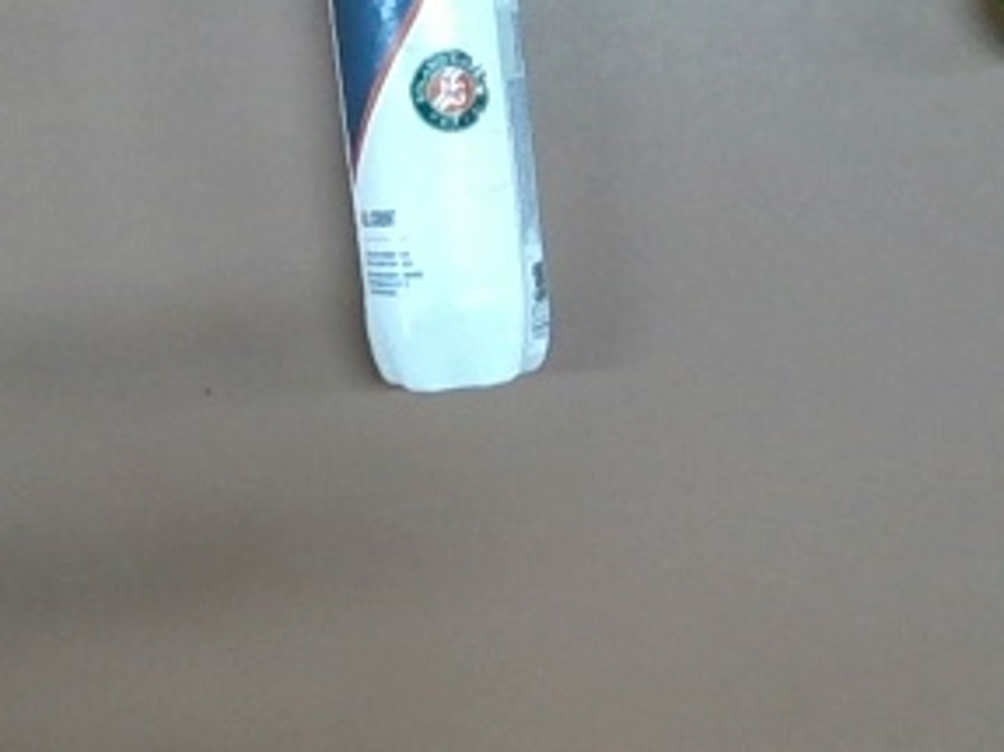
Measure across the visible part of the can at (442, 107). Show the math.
Real size: about 7.2 cm
Edge pixels: (343, 118), (528, 98)
Apparent size = sqrt((528 - 343)^2 + (118 - 98)^2) = 186 px
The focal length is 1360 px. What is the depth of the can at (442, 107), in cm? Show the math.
Depth = focal length * real size / apparent size = 1360 * 7.2 / 186 = 52.6 cm
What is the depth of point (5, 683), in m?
0.64
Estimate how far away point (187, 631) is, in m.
0.63
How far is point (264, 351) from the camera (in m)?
0.60
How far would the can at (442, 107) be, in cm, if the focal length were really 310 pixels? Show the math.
Depth = focal length * real size / apparent size = 310 * 7.2 / 186 = 12.0 cm
